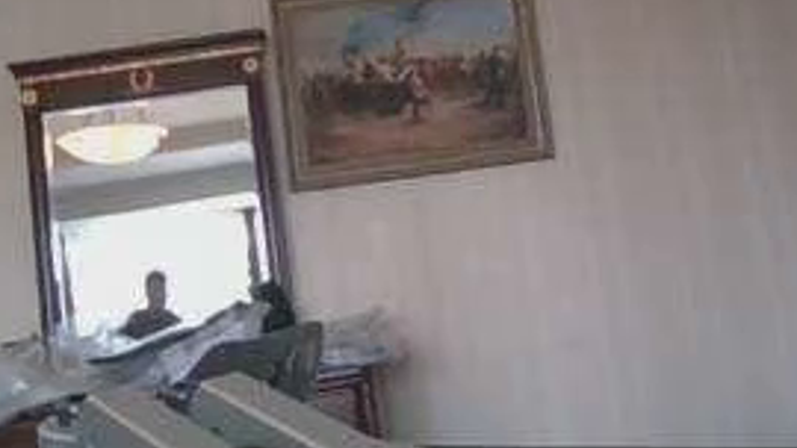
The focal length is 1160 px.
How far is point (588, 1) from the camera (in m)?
3.698
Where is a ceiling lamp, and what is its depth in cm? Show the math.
Pixel: (119, 140)
Edge pixels: (57, 140), (163, 140)
Apparent size = 163 - 57 = 106 px
True size ≈ 31.2 cm
Distance from the camera = focal length * true size / apparent size = 1160 * 31.2 / 106 = 341.4 cm
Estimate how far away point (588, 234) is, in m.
3.560
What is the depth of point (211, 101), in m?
3.494
